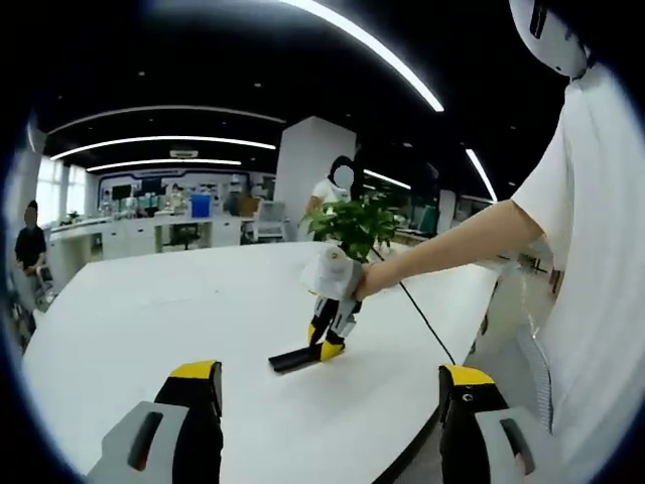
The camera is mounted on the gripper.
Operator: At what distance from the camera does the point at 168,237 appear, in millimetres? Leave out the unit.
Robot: 2508
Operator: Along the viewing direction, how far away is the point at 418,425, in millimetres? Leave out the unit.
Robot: 220
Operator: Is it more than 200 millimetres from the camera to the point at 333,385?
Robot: Yep
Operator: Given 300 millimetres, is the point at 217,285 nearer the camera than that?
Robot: Nope
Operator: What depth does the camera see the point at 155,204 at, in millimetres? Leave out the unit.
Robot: 3323
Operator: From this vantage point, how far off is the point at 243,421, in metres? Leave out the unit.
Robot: 0.20
